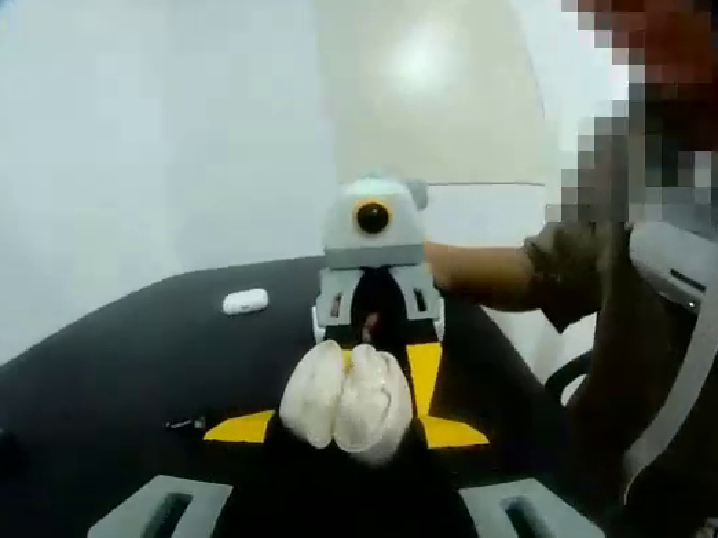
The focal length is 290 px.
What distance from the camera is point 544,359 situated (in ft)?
2.388

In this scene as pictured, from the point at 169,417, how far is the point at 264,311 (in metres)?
0.195

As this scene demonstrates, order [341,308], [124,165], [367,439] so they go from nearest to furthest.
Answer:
[367,439] → [341,308] → [124,165]

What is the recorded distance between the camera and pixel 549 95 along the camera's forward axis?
1.823 feet

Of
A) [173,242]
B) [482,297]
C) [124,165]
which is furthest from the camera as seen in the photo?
[173,242]

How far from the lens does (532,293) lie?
11.97 inches

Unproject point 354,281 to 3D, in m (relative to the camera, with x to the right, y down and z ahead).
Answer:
(-0.004, 0.009, 0.216)

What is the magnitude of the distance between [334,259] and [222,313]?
0.680 feet

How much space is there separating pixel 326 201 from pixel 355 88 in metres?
0.291

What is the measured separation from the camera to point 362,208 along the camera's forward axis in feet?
0.654

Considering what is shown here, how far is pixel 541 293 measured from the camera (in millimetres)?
300

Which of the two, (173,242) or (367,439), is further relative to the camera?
(173,242)

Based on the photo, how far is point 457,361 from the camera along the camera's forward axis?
0.624 ft

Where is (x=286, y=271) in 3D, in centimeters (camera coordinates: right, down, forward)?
(-13.9, 0.5, 55.0)

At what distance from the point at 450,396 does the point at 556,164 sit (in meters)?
0.754

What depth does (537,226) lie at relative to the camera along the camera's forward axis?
2.164ft

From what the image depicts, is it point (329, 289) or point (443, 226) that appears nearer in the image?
point (329, 289)

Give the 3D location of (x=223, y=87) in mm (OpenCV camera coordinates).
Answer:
(-350, -487, 598)

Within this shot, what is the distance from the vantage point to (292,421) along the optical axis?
0.324 feet

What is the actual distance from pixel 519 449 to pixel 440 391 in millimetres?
64

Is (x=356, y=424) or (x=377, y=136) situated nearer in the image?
(x=356, y=424)

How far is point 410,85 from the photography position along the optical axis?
591mm

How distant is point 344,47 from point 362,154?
0.297m
